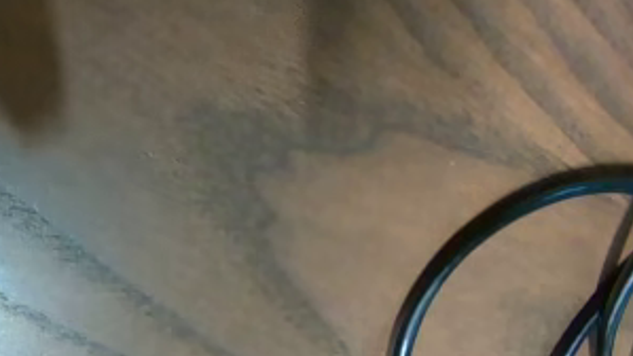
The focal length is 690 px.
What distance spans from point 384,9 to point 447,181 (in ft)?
0.144

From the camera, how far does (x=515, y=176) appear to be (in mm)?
169

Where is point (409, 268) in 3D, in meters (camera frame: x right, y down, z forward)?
(0.021, 0.022, 0.169)

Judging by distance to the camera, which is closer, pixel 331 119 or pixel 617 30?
pixel 331 119

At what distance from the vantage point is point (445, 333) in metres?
0.183

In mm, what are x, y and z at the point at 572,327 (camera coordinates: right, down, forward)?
(69, 42, 202)

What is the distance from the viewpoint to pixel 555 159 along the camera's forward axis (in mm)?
172

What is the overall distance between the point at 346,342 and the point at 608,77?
0.276ft

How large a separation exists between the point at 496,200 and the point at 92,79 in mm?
98

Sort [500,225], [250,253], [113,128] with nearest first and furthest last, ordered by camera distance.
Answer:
[113,128] → [250,253] → [500,225]

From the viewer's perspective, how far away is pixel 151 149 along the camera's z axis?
5.06 inches

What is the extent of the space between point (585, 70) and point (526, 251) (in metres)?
0.045

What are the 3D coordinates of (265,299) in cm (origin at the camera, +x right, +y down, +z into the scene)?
(-1.2, 2.8, 15.5)

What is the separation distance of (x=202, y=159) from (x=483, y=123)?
63mm

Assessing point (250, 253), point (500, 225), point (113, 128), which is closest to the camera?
point (113, 128)

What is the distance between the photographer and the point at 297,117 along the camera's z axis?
0.455 feet

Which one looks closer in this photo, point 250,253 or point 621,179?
point 250,253

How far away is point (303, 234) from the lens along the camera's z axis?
5.97 inches

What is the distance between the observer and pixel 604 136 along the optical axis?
0.175 metres

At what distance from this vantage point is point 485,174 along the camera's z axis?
165mm

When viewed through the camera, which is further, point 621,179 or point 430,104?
point 621,179

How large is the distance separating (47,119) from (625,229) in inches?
5.86

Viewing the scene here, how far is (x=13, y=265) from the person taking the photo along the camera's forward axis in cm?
12.6
